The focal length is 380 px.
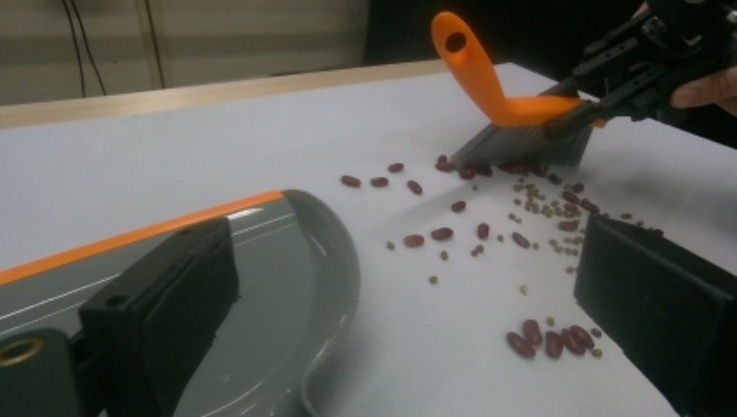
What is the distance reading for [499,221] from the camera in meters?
0.29

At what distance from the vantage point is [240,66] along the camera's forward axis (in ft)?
4.97

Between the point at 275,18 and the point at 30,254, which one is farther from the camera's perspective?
the point at 275,18

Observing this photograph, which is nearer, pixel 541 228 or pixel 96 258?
pixel 96 258

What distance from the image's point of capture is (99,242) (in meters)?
0.21

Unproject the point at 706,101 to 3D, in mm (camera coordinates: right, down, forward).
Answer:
(241, -76, 266)

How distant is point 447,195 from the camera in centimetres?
30.7

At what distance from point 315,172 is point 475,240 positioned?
0.444 ft

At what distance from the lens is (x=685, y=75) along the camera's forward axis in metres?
0.26

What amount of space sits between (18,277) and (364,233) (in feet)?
0.61

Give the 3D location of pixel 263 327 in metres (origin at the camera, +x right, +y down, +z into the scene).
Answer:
(-0.051, 0.059, 0.186)

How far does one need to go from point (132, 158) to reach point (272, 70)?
1.45m

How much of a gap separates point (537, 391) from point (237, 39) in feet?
5.17

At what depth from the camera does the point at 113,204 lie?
24.3 cm

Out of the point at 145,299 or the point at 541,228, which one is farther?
the point at 541,228

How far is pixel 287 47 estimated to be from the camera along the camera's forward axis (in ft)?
5.21

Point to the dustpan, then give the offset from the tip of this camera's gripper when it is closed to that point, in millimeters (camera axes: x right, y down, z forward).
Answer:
[287,261], offset (-58, 25, 111)

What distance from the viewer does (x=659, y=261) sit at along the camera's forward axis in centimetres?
6.8
